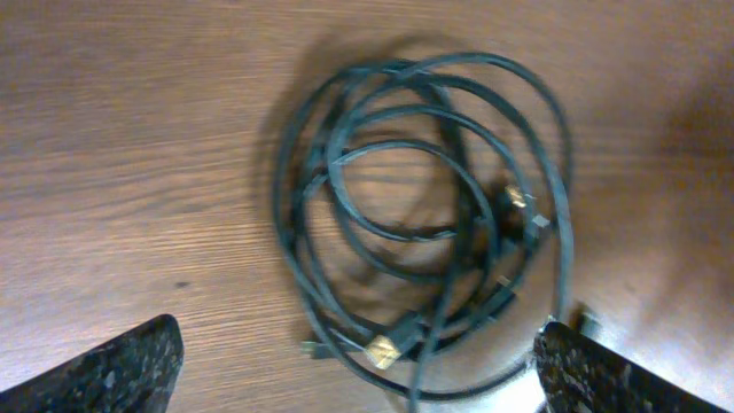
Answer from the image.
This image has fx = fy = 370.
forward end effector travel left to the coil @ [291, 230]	11 cm
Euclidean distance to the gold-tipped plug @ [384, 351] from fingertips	13 cm
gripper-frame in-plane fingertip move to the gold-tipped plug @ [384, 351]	right by 1 cm and down by 10 cm
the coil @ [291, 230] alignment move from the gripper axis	left by 4 cm and down by 3 cm
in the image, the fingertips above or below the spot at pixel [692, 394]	above
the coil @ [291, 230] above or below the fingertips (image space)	above
